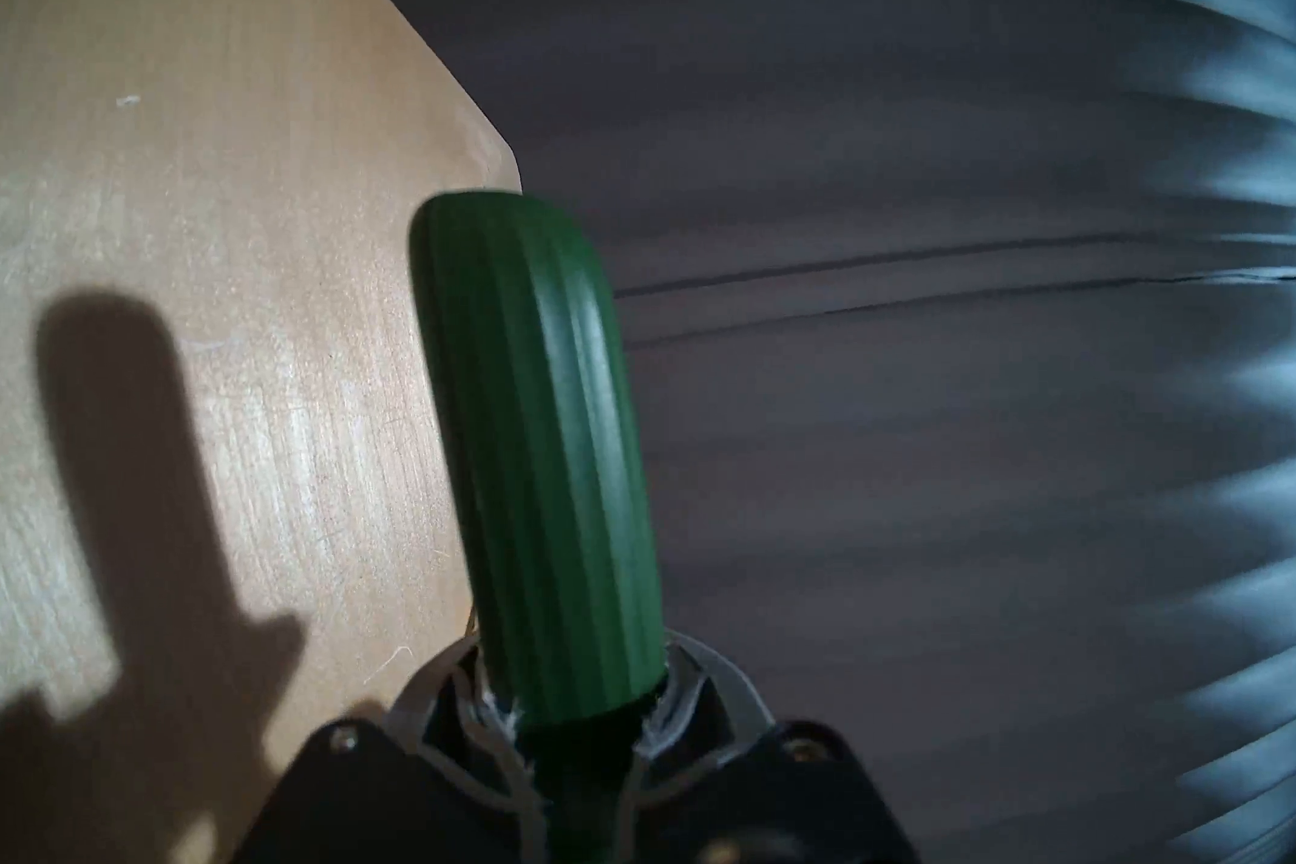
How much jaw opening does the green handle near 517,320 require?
2.8 cm.
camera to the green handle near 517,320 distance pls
7.9 cm.
